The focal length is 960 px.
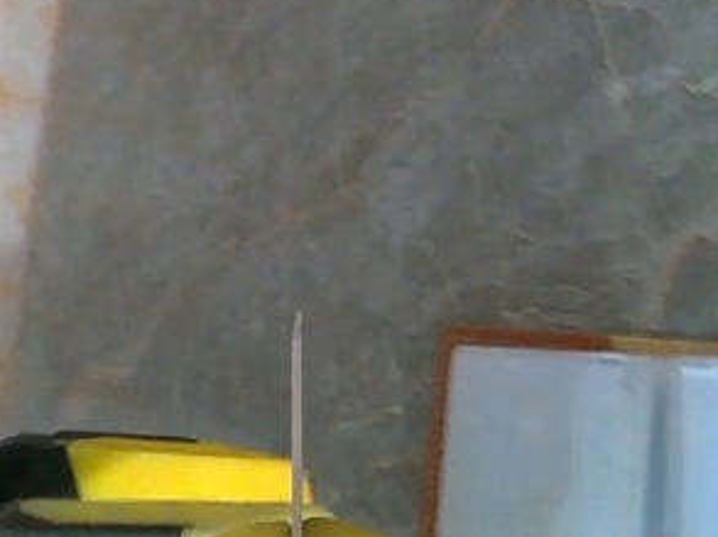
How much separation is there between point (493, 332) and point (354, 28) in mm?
130

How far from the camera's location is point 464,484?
236 mm

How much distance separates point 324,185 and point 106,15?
0.29 m

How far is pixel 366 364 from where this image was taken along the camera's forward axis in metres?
0.29

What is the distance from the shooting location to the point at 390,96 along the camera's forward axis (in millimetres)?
300

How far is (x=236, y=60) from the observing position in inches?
15.65

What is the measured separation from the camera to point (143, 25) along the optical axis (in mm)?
501

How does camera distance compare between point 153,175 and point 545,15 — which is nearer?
point 545,15

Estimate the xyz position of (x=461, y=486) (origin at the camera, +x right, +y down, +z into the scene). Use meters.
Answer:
(0.025, 0.052, 0.237)

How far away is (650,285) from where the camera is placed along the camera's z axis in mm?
211

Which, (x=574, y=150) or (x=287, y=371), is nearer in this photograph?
(x=574, y=150)

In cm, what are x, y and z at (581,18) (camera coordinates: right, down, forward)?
(5.5, -6.2, 23.7)

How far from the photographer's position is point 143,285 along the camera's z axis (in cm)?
44.8

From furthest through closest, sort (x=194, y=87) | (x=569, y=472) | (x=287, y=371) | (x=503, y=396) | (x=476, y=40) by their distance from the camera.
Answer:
1. (x=194, y=87)
2. (x=287, y=371)
3. (x=476, y=40)
4. (x=503, y=396)
5. (x=569, y=472)

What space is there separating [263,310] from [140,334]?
11.2 cm

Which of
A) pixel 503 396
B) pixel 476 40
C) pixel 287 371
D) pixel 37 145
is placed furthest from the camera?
pixel 37 145

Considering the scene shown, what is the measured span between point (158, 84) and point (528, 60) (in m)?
0.26

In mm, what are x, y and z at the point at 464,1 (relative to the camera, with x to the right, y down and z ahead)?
(30, -78, 276)

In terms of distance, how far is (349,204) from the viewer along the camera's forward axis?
31.2 cm

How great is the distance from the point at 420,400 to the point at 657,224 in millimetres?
89

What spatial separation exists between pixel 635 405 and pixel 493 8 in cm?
12.2

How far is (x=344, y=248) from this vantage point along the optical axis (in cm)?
31.0

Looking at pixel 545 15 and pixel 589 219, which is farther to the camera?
pixel 545 15
